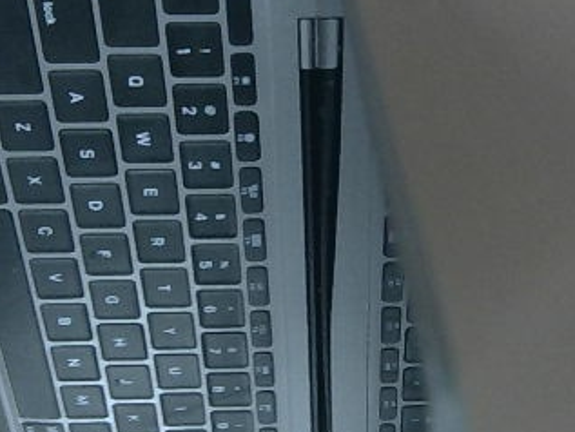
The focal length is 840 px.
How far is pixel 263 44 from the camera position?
0.26m

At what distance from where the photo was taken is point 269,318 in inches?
12.01

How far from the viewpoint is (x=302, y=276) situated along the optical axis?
0.981 ft

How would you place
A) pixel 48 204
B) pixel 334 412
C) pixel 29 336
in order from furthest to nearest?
1. pixel 334 412
2. pixel 29 336
3. pixel 48 204

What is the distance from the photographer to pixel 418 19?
10.61 inches

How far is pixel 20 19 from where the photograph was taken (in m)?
0.25

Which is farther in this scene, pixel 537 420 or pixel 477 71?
pixel 537 420

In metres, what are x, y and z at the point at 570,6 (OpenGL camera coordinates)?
(0.091, 0.067, -0.269)

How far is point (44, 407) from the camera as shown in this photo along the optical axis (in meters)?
0.33

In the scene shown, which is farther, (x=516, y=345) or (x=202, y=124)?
(x=516, y=345)

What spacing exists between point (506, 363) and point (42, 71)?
0.21m

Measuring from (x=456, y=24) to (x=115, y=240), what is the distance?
0.13m

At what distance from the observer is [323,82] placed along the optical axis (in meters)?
0.27

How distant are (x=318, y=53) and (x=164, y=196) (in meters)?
0.07

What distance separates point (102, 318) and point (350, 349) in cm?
9.4

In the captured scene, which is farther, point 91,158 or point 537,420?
point 537,420

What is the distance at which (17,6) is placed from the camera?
0.25 meters

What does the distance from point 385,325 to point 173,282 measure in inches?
3.30

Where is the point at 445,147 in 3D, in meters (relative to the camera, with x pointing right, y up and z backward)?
(0.055, 0.024, -0.292)

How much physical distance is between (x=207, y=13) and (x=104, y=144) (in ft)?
0.17

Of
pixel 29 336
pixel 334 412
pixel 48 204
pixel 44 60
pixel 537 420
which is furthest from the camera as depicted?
pixel 537 420

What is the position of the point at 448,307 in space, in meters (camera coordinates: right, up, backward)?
(0.063, -0.036, -0.325)

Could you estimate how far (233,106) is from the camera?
267mm
